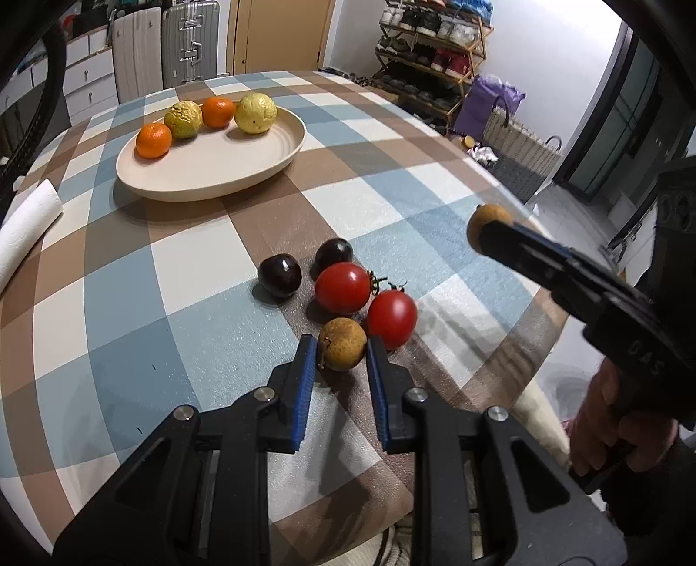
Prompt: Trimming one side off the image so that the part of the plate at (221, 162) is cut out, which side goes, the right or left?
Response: left

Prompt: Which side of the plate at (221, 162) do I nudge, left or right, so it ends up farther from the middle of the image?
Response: right

